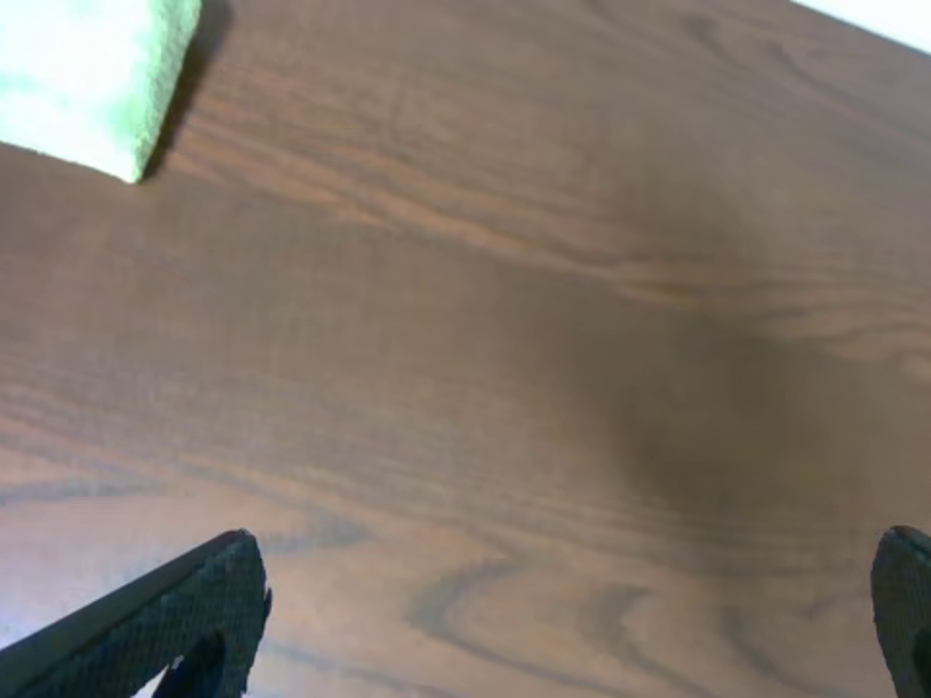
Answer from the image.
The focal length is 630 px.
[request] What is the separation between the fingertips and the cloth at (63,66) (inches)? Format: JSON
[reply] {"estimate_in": 15.9}
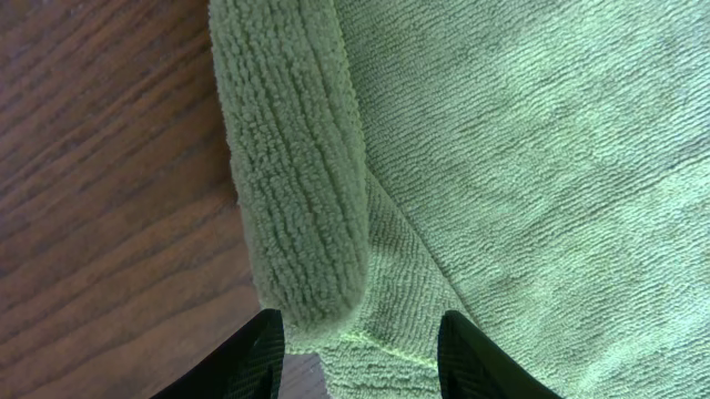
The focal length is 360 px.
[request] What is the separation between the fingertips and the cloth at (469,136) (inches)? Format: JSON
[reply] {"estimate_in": 3.1}
